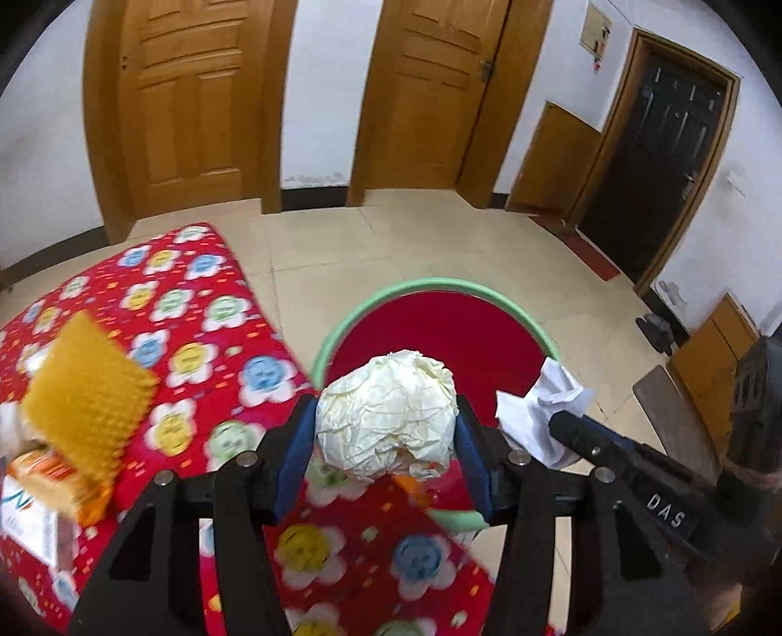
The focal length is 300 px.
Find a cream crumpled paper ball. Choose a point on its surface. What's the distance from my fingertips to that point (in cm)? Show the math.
Where the fingertips would meet: at (387, 402), depth ≈ 13.1 cm
Cream crumpled paper ball: at (386, 416), depth ≈ 10.1 cm
Ahead = object depth − fingertip depth = 10.1 − 13.1 = -3.0 cm
Right of the fingertips ≈ 0.0 cm
Down from the fingertips ≈ -0.2 cm
Straight-line distance = √(ahead² + right² + down²) = √((-3.0)² + 0.0² + (-0.2)²) = 3.0 cm
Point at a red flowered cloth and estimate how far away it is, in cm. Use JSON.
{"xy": [196, 313], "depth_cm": 20.7}
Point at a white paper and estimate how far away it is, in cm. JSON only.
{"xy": [538, 416], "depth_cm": 16.9}
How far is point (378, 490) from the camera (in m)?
0.149
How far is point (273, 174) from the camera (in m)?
1.227
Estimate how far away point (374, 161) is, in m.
1.598
